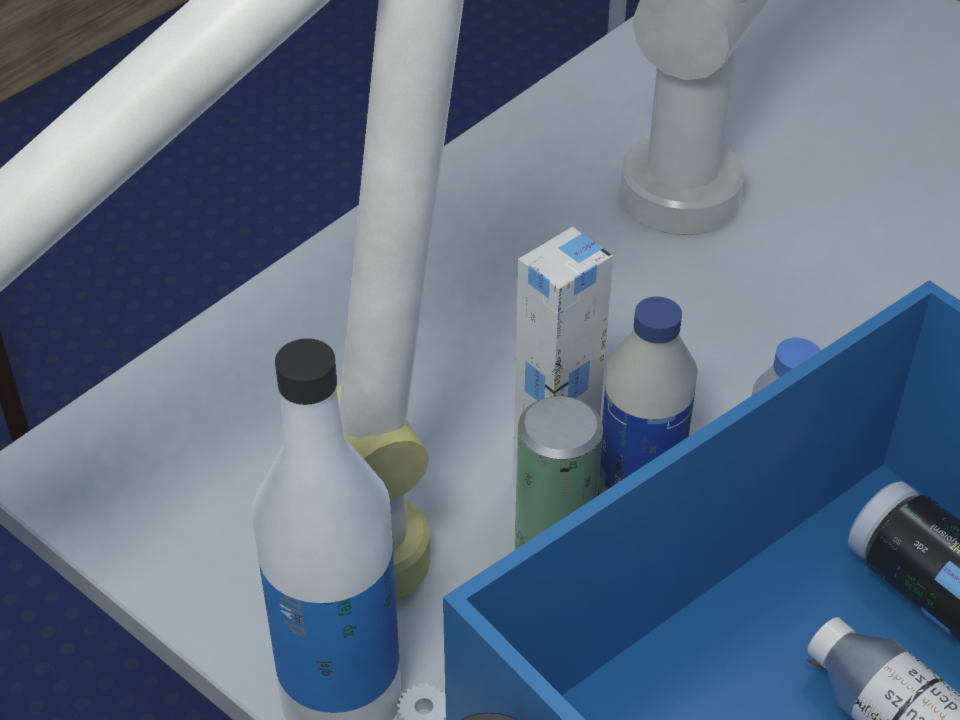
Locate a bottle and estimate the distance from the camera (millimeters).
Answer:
(326, 555), 841 millimeters

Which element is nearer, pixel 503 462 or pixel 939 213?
pixel 503 462

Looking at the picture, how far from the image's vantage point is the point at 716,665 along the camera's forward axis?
3.324ft

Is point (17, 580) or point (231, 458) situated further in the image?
point (17, 580)

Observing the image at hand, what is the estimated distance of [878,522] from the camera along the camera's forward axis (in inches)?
40.59

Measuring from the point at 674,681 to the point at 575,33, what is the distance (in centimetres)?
214.6

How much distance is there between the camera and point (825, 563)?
1.071 m

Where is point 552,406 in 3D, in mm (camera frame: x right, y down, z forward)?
(45, 29, 994)

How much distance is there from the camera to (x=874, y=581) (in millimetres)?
1060

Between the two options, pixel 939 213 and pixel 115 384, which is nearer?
pixel 115 384

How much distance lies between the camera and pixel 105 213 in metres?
2.613

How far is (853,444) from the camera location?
1.075 metres

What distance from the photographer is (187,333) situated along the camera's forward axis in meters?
1.232

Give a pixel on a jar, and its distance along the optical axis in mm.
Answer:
(913, 551), 1011 mm

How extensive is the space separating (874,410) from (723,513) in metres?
0.144

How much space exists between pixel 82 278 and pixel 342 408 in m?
1.644

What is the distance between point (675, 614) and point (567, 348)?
193mm

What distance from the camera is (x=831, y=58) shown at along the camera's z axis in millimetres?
1497

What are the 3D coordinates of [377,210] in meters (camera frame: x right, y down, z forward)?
(-0.055, -0.080, 0.849)
